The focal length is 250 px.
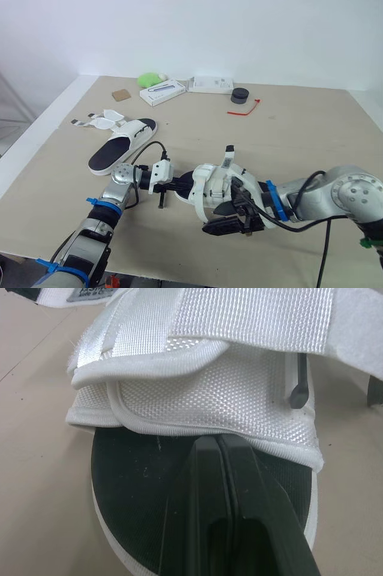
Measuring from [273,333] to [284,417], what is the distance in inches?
1.27

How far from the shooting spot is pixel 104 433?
0.12 metres

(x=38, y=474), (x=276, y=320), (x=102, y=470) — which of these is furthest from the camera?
(x=38, y=474)

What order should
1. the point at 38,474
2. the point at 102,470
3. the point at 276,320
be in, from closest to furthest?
the point at 276,320 < the point at 102,470 < the point at 38,474

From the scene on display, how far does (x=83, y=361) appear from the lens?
11.0cm

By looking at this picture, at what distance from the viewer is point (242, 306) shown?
88mm

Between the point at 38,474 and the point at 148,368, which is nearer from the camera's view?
the point at 148,368

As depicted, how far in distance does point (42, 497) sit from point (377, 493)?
0.17 m

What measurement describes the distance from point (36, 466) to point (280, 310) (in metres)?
0.16

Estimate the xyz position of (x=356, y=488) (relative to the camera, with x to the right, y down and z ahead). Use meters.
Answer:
(0.076, 0.026, 0.111)

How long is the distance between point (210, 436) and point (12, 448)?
0.16 metres

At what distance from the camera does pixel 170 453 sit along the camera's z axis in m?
0.10

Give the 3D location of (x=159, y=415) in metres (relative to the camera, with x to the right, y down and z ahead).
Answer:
(-0.013, -0.007, 0.099)

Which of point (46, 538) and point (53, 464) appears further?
point (53, 464)

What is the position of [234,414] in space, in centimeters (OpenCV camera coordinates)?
(1.6, -0.7, 9.3)

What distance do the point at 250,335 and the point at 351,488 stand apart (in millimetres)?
83

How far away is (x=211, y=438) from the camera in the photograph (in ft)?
0.28

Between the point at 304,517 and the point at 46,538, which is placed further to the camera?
the point at 46,538

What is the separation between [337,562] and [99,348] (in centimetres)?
12.9

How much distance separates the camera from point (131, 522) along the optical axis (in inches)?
3.78

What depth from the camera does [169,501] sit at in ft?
0.21

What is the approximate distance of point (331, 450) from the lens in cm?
12.7

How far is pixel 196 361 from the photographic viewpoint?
0.09 m
